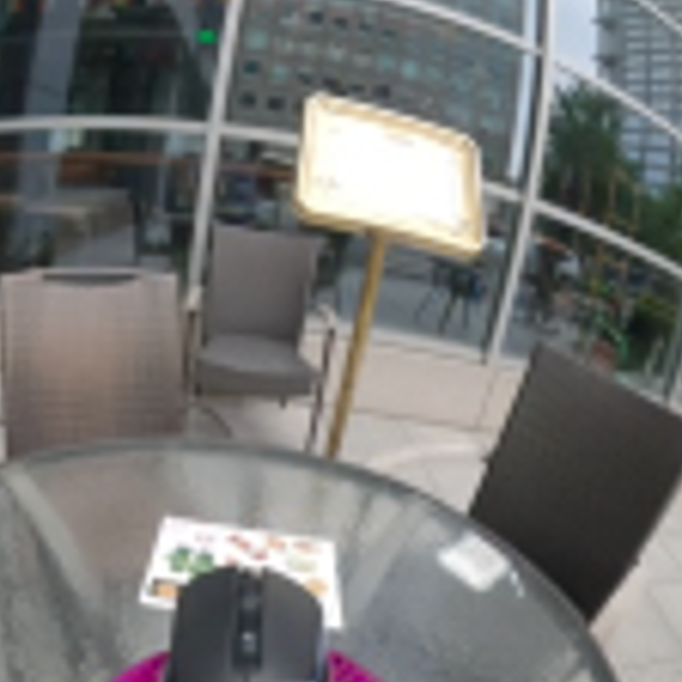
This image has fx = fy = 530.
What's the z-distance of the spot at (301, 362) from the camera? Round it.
Around 230cm.

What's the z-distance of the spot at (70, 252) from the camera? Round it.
Around 274cm.

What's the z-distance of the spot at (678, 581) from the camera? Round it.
Around 206cm.

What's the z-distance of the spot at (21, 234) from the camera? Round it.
Around 266cm.

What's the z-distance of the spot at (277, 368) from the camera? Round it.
Around 216cm.

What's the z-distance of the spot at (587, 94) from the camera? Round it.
Around 279cm.

